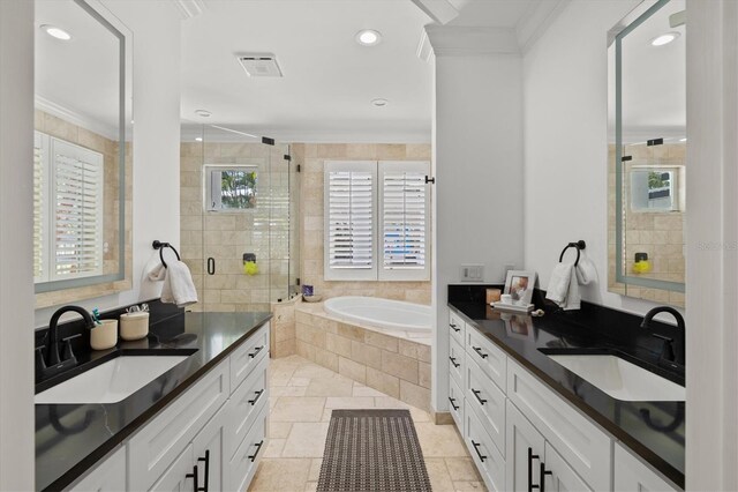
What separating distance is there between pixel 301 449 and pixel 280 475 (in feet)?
0.88

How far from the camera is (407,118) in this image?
431cm

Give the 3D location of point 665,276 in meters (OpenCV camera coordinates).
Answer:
(1.09, 0.11, 1.39)

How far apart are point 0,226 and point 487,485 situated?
6.89ft

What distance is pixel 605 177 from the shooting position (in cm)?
174

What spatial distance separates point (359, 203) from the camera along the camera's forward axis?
484cm

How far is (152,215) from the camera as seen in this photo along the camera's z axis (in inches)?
78.0

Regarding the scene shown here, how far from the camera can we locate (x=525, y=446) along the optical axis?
1404 mm

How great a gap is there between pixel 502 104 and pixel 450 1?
29.6 inches

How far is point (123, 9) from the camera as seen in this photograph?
68.4 inches

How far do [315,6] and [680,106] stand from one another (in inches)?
77.2

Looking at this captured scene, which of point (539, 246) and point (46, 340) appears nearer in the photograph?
point (46, 340)

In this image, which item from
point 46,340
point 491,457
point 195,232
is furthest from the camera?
point 195,232

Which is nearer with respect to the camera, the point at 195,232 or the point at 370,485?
the point at 370,485

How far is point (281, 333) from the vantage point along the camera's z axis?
169 inches

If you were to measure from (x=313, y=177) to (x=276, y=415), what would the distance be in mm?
2935

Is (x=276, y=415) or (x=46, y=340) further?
(x=276, y=415)

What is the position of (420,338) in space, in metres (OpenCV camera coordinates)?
(0.42, 0.76, 3.10)

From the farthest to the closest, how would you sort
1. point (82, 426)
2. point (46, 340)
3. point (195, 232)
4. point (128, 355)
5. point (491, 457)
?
point (195, 232), point (491, 457), point (128, 355), point (46, 340), point (82, 426)

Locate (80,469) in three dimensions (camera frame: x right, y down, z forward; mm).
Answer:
(-548, 424, 717)

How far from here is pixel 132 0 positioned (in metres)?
1.79

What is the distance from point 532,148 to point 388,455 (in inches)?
85.3

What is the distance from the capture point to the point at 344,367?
369 cm
